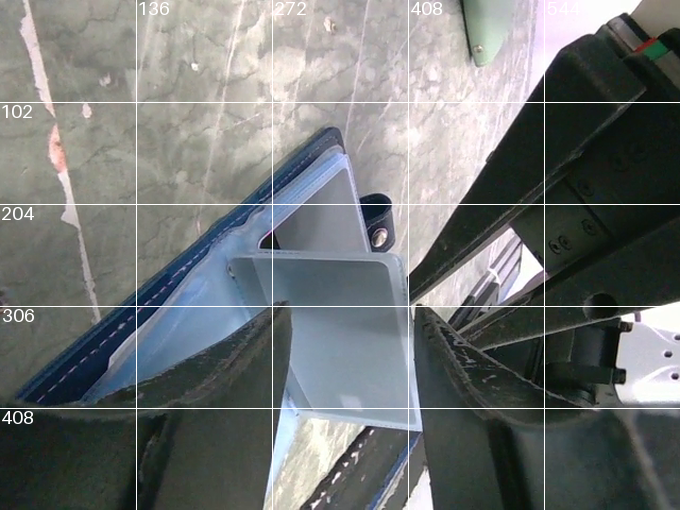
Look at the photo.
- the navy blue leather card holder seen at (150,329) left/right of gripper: Left
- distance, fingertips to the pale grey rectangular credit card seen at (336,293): 8 mm
